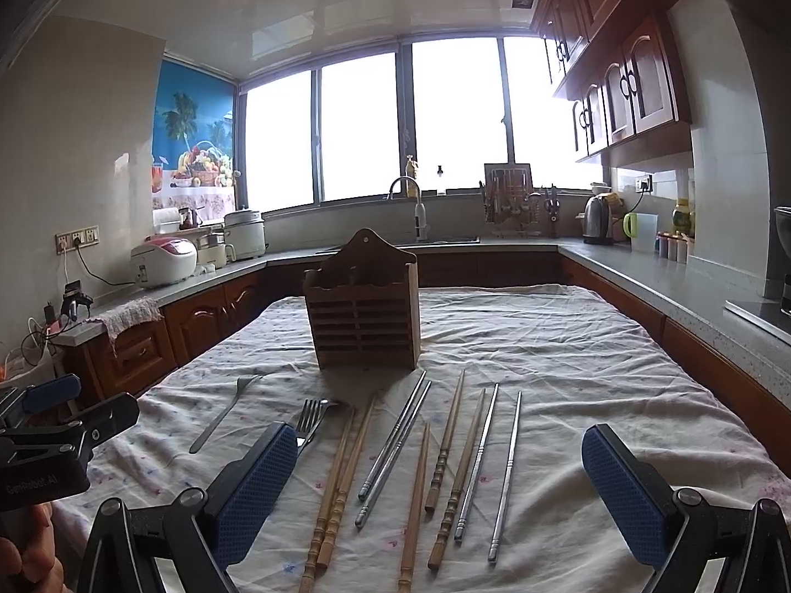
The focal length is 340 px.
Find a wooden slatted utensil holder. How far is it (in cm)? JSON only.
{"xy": [362, 297], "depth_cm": 42.7}
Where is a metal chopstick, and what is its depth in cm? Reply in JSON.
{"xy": [509, 466], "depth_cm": 25.9}
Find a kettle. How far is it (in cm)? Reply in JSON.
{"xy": [598, 222], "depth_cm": 138.6}
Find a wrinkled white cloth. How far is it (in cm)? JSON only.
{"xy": [564, 581], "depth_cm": 14.9}
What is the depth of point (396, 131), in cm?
200.9
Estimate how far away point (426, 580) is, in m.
0.163
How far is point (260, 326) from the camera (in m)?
0.667
